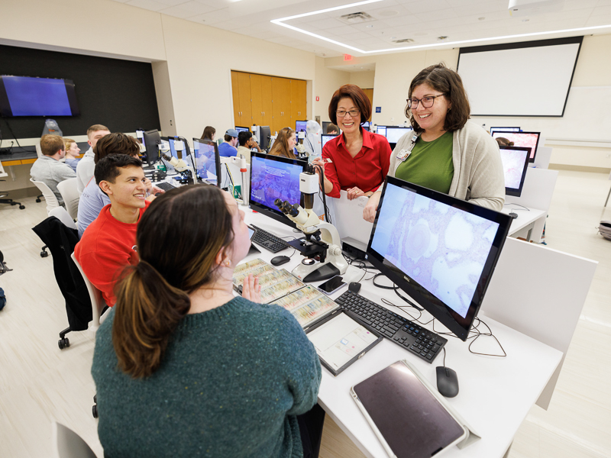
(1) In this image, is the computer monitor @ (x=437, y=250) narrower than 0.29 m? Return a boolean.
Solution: False
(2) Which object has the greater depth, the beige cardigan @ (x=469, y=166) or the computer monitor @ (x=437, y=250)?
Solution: The beige cardigan
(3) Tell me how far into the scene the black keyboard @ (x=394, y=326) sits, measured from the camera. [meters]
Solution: 1.28 m
